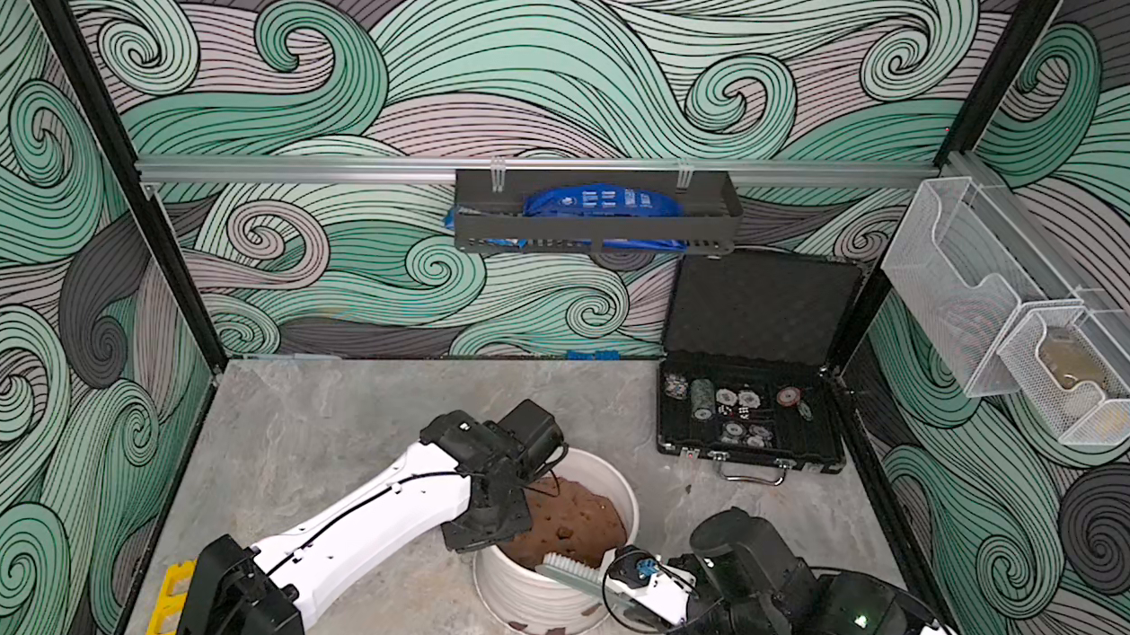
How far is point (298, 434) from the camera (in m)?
1.123
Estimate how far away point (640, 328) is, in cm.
122.3
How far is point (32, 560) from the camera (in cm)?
78.4
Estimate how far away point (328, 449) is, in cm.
109.9
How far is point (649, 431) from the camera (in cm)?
112.7
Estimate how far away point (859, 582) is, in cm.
51.3
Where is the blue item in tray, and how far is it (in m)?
(571, 200), 0.946 m
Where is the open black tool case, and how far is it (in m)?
(745, 385), 1.191 m
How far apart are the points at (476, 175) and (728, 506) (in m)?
0.638
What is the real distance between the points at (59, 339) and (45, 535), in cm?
24.6
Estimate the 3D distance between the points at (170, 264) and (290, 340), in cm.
24.5
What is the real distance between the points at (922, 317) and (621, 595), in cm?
64.0
